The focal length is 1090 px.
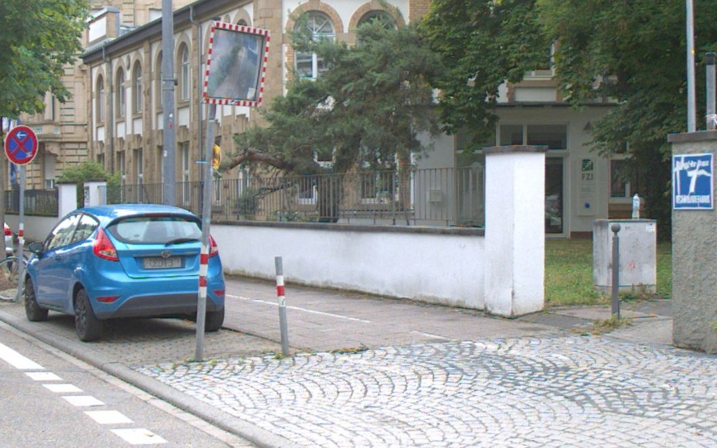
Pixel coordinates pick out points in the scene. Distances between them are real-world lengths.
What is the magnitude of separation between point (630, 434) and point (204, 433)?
287 cm

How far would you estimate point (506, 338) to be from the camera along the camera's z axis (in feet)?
36.9

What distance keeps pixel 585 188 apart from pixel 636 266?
1780 centimetres

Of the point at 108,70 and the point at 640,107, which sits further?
the point at 108,70

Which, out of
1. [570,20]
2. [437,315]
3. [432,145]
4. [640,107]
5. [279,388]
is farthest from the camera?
[432,145]

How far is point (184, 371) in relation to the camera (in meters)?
9.95

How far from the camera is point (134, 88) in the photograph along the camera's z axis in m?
45.7

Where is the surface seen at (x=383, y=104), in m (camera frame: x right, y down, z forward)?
(0.61, -2.78, 26.69)

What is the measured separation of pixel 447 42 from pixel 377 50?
1.72 meters

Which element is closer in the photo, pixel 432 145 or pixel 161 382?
pixel 161 382

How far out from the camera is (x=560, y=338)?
1112cm

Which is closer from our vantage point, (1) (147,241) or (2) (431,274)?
(1) (147,241)

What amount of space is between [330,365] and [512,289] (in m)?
3.60

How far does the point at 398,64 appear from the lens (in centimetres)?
2649

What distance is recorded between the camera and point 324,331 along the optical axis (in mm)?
12163

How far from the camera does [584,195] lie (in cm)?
3202

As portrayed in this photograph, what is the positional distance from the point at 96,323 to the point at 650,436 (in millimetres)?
6723

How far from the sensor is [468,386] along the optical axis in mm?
8836

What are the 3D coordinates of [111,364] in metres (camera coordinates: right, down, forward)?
(-2.39, 1.29, 10.47)

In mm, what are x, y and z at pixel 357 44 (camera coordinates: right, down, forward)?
(-48, -4481, 28615)

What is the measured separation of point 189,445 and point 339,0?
28.0 metres

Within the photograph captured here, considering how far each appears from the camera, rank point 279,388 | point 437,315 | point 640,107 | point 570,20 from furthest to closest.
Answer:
point 640,107
point 570,20
point 437,315
point 279,388

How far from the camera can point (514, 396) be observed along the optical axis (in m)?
8.59
